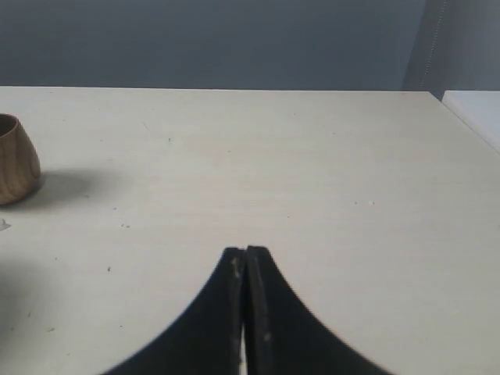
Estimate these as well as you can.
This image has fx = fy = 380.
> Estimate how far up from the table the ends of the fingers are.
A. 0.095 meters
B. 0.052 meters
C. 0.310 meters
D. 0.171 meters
D. 0.171 meters
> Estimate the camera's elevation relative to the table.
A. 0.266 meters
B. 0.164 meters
A. 0.266 meters
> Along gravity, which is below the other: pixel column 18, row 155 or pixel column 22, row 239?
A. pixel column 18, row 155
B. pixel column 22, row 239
B. pixel column 22, row 239
